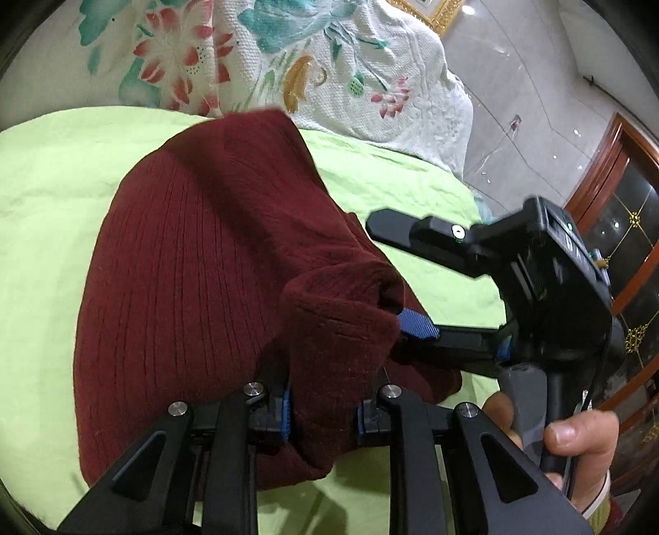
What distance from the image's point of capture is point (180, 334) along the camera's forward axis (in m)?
0.11

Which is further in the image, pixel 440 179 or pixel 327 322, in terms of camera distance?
pixel 440 179

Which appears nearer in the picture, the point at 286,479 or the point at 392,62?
the point at 286,479

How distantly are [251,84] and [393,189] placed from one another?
0.34 meters

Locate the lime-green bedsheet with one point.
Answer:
(50, 198)

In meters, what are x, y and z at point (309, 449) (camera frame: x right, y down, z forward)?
(-0.006, 0.066, 0.082)

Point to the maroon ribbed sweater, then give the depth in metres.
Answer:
(198, 288), 0.127 metres

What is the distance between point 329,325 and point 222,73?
0.47m

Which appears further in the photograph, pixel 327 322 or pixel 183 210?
pixel 183 210

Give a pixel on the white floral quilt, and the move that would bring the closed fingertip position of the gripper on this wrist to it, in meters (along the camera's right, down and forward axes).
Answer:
[288,62], offset (-0.065, -0.437, 0.219)

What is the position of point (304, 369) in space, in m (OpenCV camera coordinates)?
(-0.006, 0.032, 0.083)

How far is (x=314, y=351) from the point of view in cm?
8.3

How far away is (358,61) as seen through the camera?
0.42 m

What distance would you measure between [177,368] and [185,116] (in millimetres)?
416

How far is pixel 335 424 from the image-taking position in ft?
0.26

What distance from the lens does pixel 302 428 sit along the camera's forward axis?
80mm

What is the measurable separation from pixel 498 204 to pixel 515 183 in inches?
8.24

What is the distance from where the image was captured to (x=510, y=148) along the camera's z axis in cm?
109.1

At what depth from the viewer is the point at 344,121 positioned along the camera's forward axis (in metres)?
0.50

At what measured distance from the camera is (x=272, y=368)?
9.3 cm
